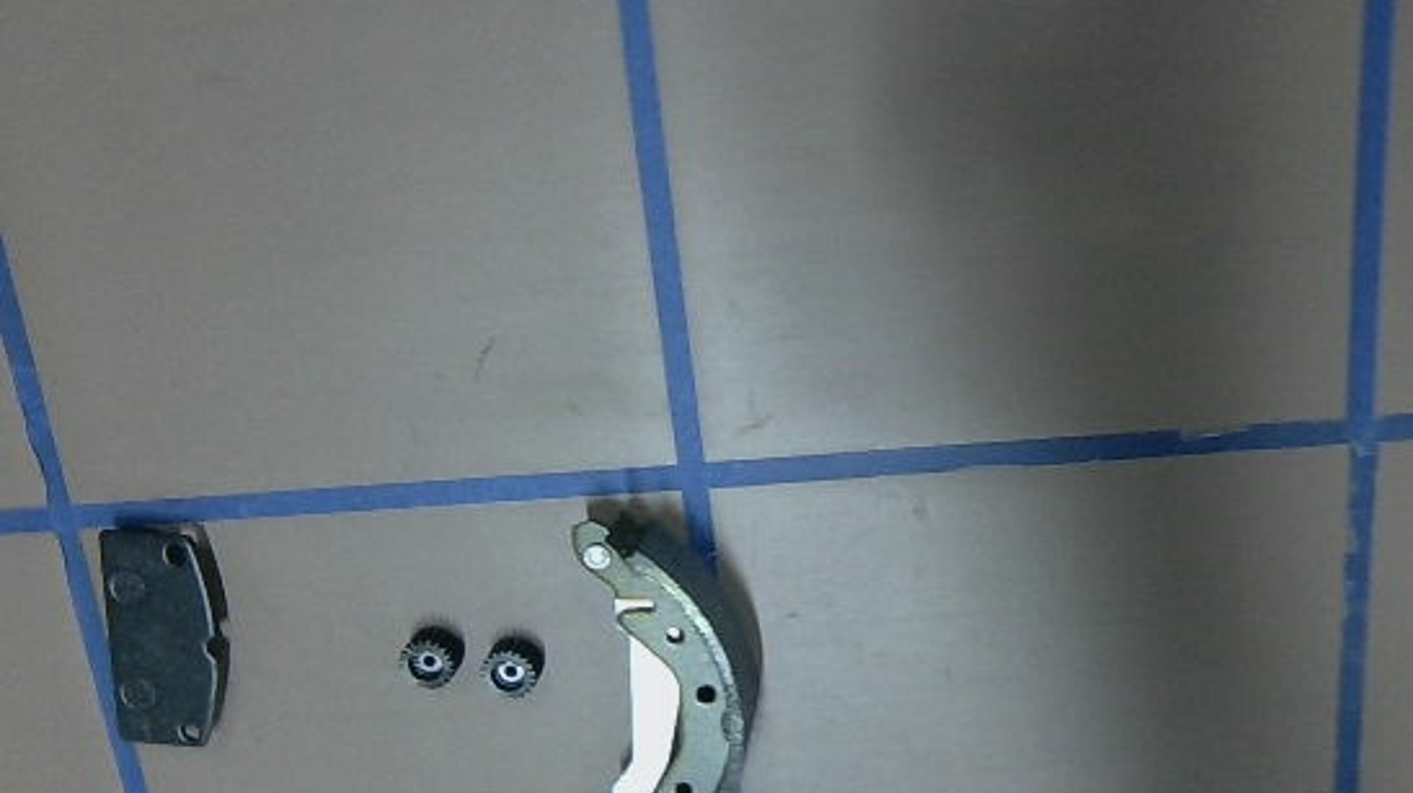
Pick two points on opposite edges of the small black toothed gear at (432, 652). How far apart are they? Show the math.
True size ≈ 2.3 cm
Edges: (418, 683), (445, 628)
Size in pixels = √((445 - 418)² + (683 - 628)²) = 61 px
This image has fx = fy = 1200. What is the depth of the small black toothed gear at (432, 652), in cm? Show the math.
Distance = focal length · true size / size in pixels = 1200 · 2.3 / 61 = 45.2 cm
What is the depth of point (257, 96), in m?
0.409
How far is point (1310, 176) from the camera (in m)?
0.403
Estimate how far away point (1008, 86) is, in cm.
39.9
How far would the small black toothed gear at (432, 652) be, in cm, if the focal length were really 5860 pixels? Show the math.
Distance = focal length · true size / size in pixels = 5860 · 2.3 / 61 = 221.0 cm
